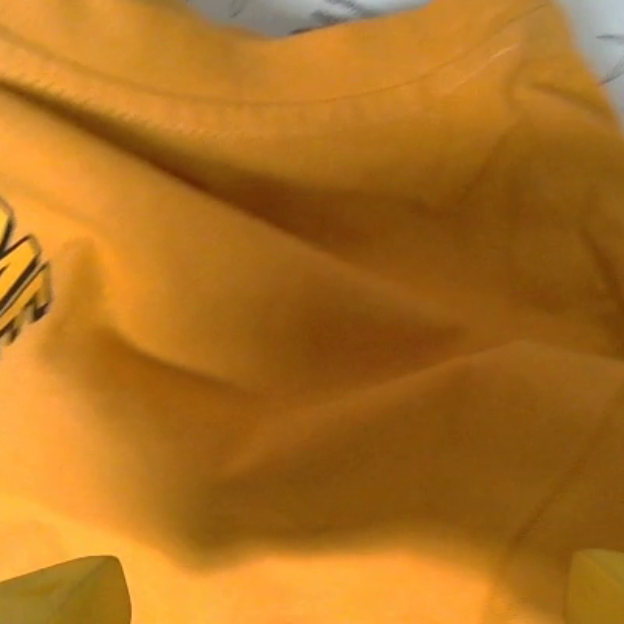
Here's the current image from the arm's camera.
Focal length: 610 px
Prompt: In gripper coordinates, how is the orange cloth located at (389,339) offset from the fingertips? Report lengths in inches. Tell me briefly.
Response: Estimate: 0.4 inches right, 0.5 inches up and 2.5 inches forward.

